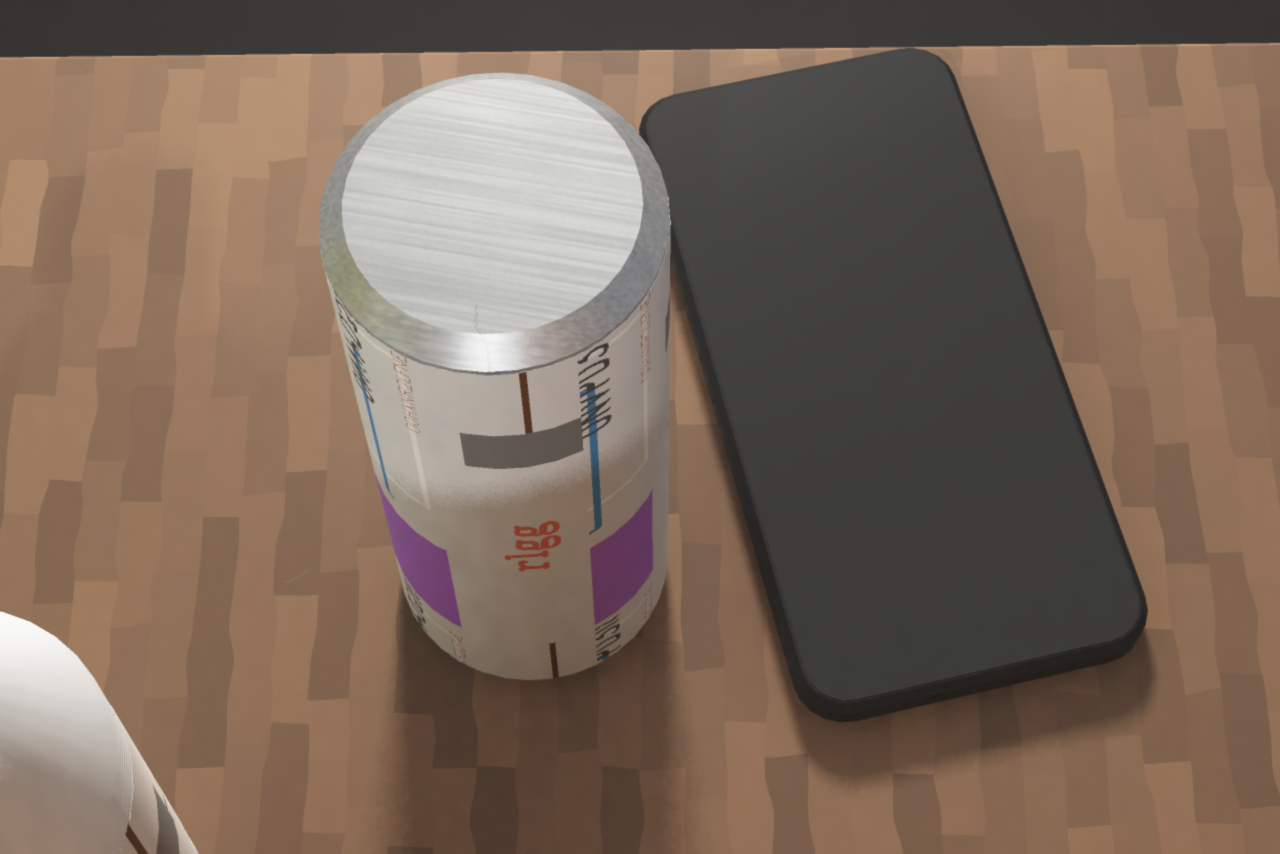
Compute the norm of the vector from the phone located at (887, 389) to the can located at (510, 363). Measure in cm.
They're about 15 cm apart.
If I'm looking through this camera, how far away is the can located at (510, 363), in cm?
34 cm from the camera.
The phone located at (887, 389) — depth, in cm?
Close to 48 cm.
Point (1279, 696) and point (1006, 469): distance, in cm?
Looks like 7 cm.
Depth reading at point (108, 127), in cm?
I'd say 52 cm.
Tell me the distance from the viewpoint to point (1267, 201). Measure in cm.
51 cm from the camera.
